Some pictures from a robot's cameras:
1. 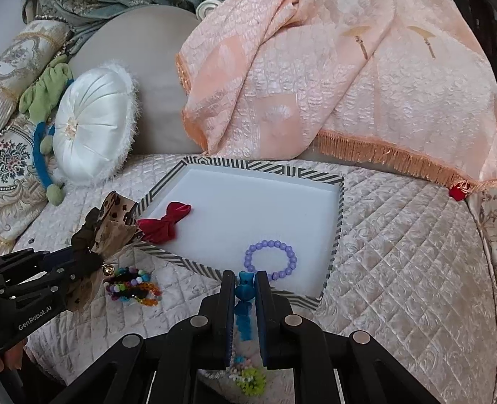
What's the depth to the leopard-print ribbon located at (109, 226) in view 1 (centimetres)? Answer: about 18.1 cm
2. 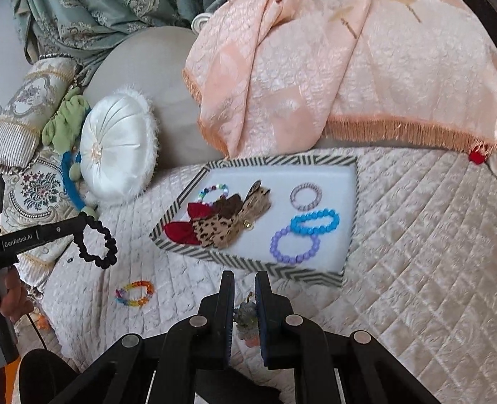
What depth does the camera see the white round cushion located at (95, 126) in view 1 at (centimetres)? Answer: about 45.3 cm
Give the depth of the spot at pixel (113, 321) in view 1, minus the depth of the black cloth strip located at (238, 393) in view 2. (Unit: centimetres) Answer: 9.0 cm
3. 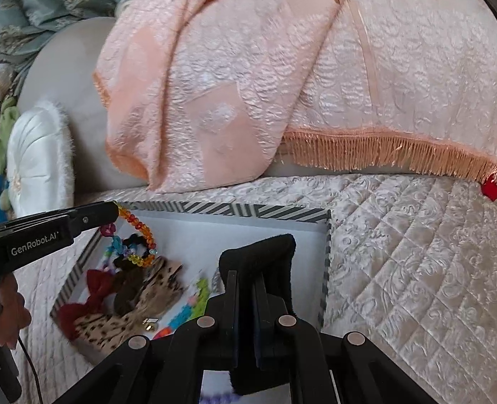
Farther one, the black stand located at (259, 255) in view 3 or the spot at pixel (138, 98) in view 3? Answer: the spot at pixel (138, 98) in view 3
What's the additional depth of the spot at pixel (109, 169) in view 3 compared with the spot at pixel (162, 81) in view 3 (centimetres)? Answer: about 19.2 cm
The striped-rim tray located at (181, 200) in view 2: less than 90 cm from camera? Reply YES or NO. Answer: YES
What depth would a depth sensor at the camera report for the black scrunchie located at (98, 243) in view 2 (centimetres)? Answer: about 49.9 cm
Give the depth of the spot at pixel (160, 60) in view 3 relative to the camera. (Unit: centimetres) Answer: about 25.1 cm
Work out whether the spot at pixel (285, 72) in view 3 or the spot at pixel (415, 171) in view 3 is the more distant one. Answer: the spot at pixel (415, 171) in view 3
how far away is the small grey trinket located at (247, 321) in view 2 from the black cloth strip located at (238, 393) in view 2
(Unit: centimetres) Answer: about 10.7 cm
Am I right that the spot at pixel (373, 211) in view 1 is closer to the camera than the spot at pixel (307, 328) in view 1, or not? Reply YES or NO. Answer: NO
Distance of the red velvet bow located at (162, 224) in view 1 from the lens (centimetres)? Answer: about 33.5 cm
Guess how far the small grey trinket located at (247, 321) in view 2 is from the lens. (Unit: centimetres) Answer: about 11.4 cm
